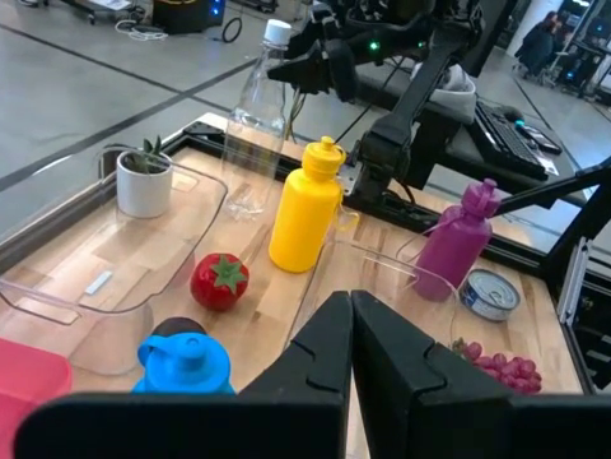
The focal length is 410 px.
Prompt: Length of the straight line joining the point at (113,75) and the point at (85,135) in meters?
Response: Around 0.99 m.

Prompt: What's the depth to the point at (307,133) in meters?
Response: Roughly 3.04 m.

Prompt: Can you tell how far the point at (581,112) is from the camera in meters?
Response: Roughly 4.60 m from the viewpoint.

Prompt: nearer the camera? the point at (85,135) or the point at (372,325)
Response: The point at (372,325), it seems.

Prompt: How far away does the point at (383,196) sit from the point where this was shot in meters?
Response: It's 0.79 m away.

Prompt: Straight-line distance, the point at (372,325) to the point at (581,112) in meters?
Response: The distance is about 5.66 m.

